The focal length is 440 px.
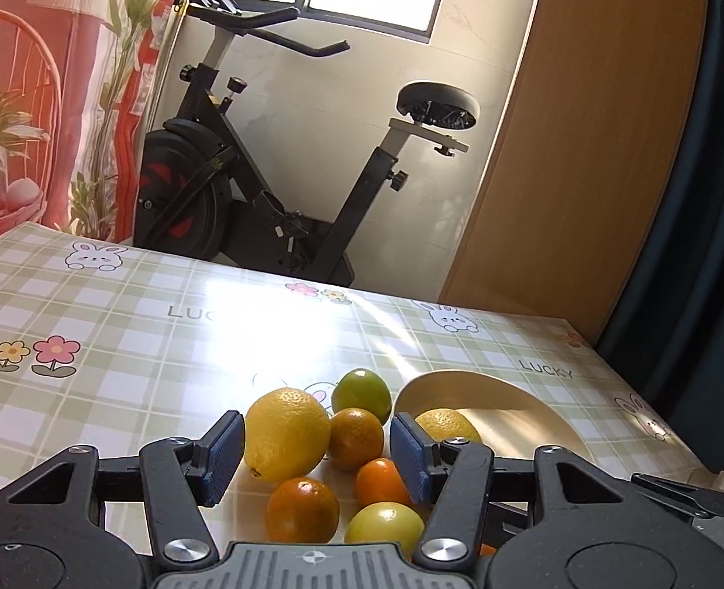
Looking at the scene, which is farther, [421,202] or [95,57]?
[421,202]

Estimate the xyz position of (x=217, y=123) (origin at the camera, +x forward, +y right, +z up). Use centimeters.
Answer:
(109.8, -38.6, 47.6)

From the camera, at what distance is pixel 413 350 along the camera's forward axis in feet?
1.514

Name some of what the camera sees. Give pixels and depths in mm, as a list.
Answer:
- lemon (286, 441): 234 mm
- wooden panel (588, 127): 612 mm

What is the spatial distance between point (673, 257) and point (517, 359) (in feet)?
1.244

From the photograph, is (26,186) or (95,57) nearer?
(26,186)

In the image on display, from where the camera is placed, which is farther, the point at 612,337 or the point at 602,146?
the point at 612,337

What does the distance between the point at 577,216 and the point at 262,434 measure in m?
0.638

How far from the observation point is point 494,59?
112.2cm

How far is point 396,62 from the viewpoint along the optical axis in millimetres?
1188

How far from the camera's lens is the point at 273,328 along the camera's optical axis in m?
0.422

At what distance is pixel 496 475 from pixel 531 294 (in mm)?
695

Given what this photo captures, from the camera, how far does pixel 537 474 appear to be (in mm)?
84

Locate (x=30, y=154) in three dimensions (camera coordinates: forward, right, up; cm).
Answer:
(52.2, -51.7, 23.4)

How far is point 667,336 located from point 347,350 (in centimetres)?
55.2

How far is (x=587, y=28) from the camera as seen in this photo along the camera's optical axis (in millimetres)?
555

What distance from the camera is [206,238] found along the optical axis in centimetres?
120.1

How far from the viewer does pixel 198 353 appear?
13.61 inches
